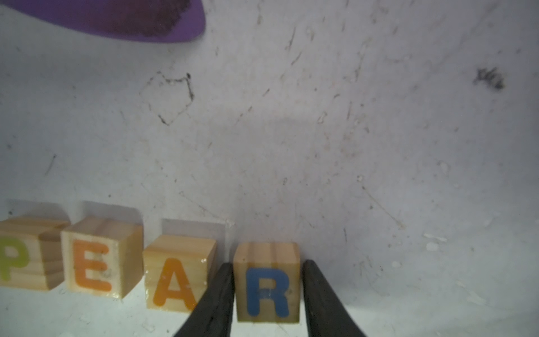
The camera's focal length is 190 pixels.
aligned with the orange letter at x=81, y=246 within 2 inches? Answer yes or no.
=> No.
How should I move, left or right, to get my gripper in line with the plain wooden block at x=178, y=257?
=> left
